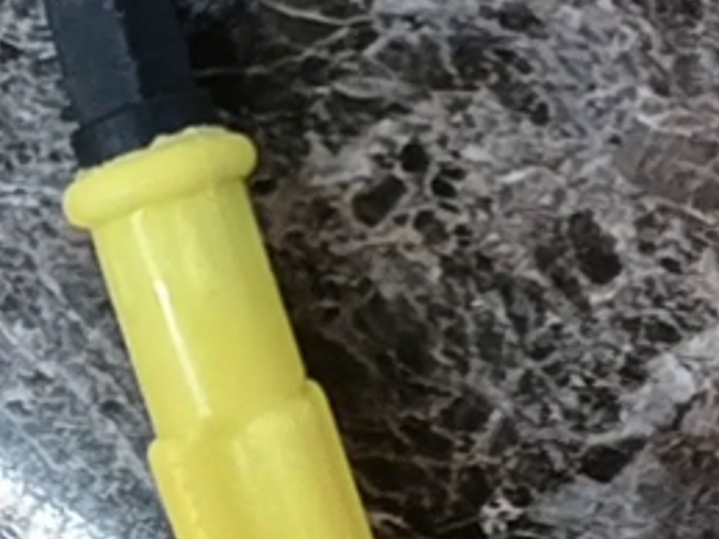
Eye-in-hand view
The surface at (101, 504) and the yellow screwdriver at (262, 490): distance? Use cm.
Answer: 2.7
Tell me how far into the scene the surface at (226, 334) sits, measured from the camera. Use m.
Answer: 0.084
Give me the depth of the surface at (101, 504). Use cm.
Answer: 10.2
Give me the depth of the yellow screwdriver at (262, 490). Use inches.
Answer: 3.3
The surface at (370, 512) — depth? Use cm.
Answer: 10.0
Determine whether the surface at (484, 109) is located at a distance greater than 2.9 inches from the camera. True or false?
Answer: true
